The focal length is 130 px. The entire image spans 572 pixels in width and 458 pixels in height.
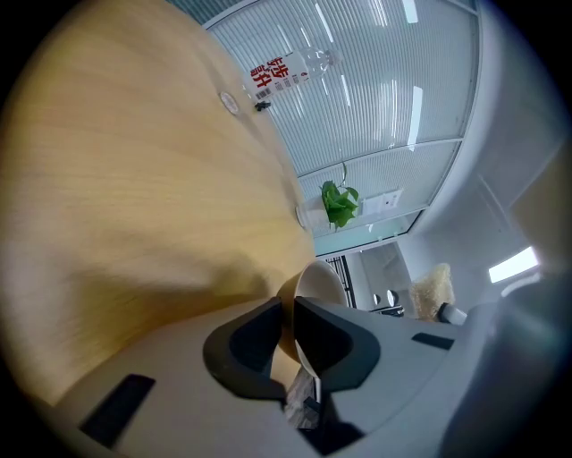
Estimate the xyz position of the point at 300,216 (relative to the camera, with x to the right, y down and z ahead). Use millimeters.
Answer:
(49, -43, 445)

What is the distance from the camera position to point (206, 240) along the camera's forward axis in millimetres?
111

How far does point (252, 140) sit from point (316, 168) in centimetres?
80.4

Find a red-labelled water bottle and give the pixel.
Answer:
[287,67]

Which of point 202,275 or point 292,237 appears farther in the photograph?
point 292,237

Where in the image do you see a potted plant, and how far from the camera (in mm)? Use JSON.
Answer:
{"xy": [338, 205], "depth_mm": 385}

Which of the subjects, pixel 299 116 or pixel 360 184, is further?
pixel 360 184

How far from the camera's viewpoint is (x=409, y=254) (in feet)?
6.627

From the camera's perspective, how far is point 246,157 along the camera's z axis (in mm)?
216

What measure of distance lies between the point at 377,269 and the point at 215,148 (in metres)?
4.185

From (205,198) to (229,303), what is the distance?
0.105 metres

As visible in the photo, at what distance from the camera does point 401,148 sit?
0.767 meters

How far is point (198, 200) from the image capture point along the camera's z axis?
0.111m

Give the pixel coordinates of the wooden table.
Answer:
[134, 178]

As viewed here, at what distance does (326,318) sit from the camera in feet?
0.215

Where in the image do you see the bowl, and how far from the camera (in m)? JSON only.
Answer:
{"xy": [319, 281], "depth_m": 0.153}

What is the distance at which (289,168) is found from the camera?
1.862 feet

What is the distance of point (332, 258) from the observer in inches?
103.85

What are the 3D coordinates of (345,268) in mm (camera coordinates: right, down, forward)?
(1174, 772, 2493)

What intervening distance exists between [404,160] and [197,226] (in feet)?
4.701

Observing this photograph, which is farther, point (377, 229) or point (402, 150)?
point (377, 229)
